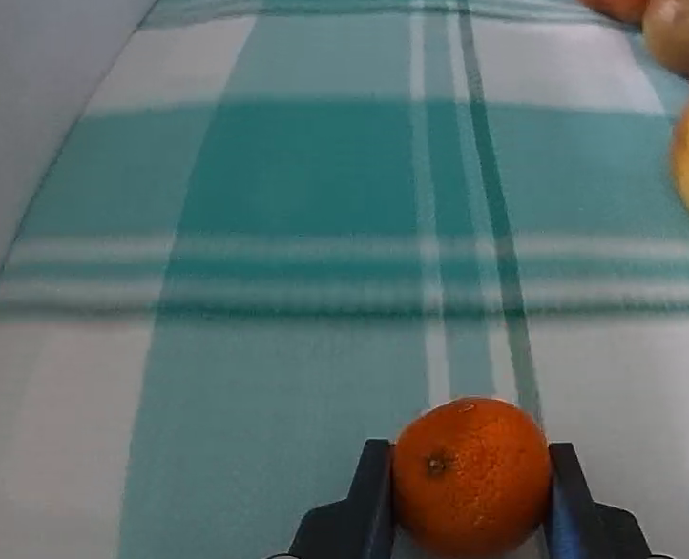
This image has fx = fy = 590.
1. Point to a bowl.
The camera can't see the bowl from here.
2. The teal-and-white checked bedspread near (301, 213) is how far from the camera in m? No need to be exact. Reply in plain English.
It's about 0.18 m away.
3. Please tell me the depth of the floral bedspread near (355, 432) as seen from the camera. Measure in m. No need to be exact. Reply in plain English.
I don't see the floral bedspread anywhere in the frame.
